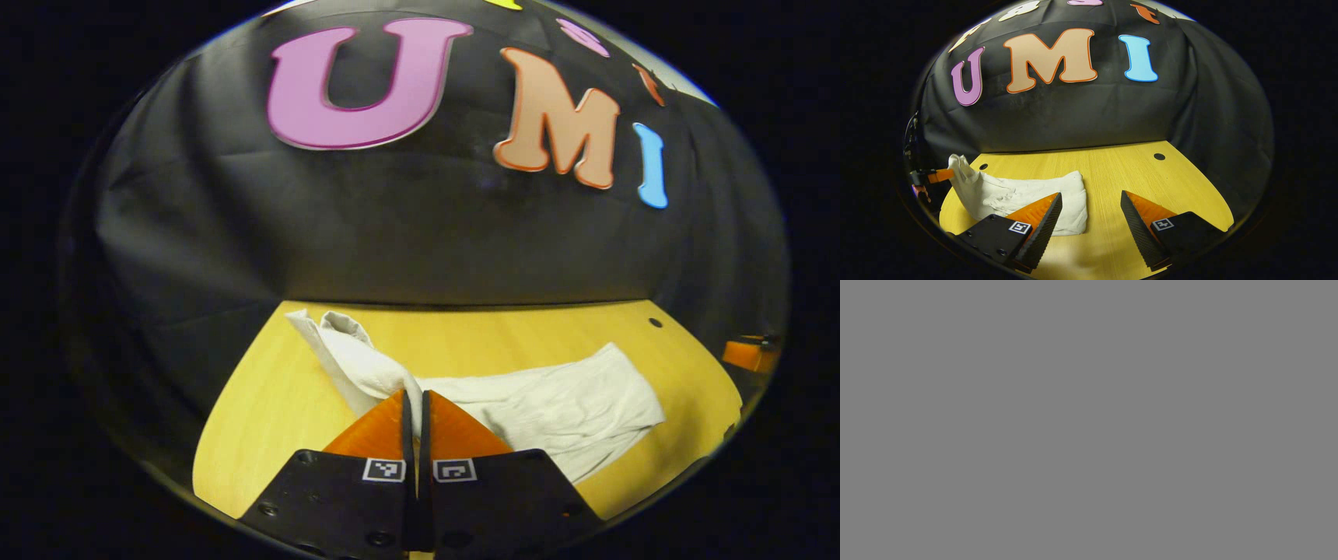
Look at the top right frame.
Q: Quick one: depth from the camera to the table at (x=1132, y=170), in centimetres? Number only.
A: 41.2
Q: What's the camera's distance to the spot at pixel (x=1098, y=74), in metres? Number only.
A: 0.379
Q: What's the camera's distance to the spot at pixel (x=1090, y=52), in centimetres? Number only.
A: 32.7
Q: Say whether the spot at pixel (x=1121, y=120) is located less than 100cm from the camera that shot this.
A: Yep
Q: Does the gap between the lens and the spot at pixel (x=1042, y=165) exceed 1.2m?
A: Nope
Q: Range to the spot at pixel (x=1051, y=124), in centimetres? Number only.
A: 47.2
